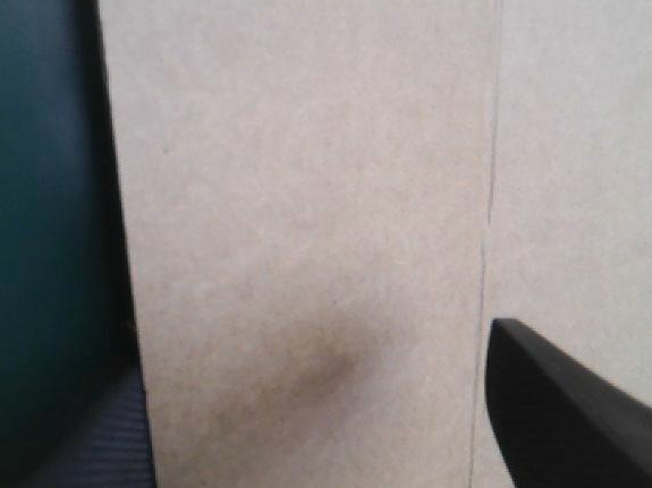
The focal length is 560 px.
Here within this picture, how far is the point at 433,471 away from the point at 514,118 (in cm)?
9.7

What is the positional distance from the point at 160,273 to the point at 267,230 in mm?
21

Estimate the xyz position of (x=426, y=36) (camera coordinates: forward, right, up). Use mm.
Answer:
(112, 20, 42)

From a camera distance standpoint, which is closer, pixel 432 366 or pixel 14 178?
pixel 14 178

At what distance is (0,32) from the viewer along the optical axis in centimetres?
7.9

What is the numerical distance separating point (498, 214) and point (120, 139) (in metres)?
0.09

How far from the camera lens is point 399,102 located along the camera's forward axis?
11.4 cm

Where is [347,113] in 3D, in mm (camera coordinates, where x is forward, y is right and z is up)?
(108, 4, 25)

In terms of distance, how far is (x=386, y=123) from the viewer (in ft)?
0.37

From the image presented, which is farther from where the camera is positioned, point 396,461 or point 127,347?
point 396,461

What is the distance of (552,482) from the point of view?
0.09 meters

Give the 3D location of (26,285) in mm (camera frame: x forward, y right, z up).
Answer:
(92, -49, -7)

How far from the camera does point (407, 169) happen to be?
4.74 inches

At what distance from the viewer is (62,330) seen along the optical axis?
97mm

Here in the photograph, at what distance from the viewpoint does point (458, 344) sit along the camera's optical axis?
148 mm

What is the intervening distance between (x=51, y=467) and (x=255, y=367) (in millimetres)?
48

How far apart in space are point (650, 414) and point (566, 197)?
81mm

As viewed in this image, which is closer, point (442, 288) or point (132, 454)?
point (132, 454)

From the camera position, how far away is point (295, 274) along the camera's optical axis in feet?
0.37

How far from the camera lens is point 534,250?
0.498 feet

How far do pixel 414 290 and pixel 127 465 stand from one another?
0.230 feet
